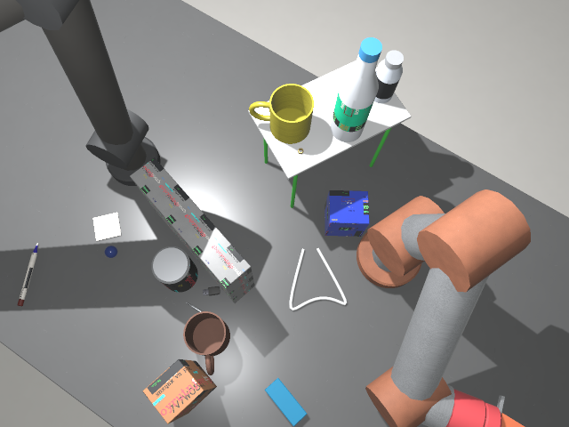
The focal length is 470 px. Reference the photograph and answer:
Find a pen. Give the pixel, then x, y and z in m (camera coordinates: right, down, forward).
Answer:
[28,277], at (-0.538, 0.133, 0.985)

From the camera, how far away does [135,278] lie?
99.9cm

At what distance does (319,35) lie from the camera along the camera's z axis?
2.000 metres

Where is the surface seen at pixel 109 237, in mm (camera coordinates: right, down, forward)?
(-381, 51, 1023)

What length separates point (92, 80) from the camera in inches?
27.32

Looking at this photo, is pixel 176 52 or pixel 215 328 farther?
pixel 176 52

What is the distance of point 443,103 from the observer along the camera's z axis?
190.9 centimetres

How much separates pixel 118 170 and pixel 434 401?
78.8 cm

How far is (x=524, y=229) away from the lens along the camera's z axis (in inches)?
25.14

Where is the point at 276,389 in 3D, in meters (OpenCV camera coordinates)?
(-0.015, 0.344, 0.919)

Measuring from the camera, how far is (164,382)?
0.757 m

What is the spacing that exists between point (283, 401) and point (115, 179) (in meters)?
0.607

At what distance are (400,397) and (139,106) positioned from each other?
33.77 inches

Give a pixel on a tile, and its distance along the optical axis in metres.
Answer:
(107, 226), 1.031 metres

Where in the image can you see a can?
[174,269]

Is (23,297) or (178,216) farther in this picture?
(23,297)

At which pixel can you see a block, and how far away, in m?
[285, 402], 0.912 m

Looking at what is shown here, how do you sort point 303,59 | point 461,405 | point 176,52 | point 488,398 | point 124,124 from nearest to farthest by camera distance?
point 461,405, point 124,124, point 488,398, point 176,52, point 303,59

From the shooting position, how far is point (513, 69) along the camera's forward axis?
1.969m

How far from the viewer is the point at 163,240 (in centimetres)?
102.7

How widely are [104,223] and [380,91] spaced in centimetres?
64.7
